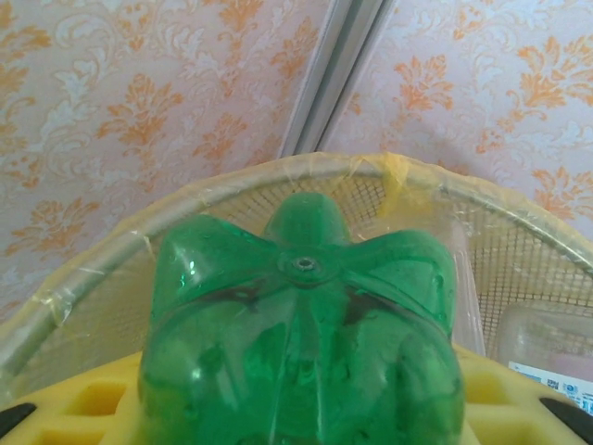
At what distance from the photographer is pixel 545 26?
0.23 metres

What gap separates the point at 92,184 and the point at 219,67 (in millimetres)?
111

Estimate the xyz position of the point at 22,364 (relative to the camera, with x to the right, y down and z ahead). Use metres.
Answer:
(-0.064, 0.033, 0.085)

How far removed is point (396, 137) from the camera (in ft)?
1.16

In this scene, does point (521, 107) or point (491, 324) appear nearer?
point (491, 324)

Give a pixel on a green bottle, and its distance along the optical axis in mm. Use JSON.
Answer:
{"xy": [301, 352], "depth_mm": 55}

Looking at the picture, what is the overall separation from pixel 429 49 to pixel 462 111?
2.25 inches

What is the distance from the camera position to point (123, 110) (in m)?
0.21

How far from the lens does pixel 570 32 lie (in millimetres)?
229

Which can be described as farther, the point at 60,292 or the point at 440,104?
the point at 440,104

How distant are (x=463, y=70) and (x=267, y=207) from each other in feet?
0.76

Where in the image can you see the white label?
(556,382)

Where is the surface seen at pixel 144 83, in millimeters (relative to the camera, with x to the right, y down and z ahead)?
(-83, -78, 203)

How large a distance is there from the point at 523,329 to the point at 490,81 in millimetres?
189

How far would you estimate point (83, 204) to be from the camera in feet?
0.78

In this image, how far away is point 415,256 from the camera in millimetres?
77

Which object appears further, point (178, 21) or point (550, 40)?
point (550, 40)

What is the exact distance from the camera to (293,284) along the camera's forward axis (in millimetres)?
68

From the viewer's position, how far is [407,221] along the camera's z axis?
164 mm
